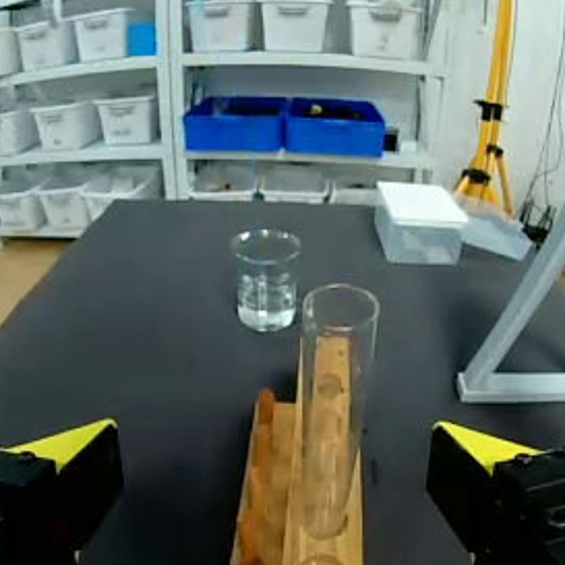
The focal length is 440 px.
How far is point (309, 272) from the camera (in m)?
0.532
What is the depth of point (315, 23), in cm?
153.9
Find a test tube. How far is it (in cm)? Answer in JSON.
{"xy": [325, 379], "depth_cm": 12.2}
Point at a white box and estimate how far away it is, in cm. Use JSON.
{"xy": [294, 19], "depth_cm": 153.7}
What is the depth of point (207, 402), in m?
0.349
